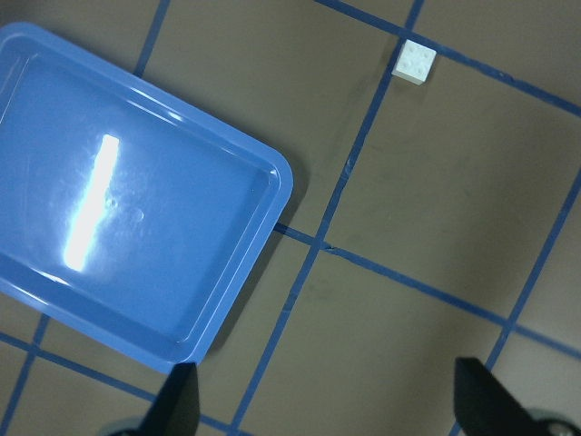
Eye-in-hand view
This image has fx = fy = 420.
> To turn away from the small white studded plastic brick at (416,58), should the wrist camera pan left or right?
left
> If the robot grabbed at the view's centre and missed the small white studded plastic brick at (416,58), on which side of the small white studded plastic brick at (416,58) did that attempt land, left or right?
left
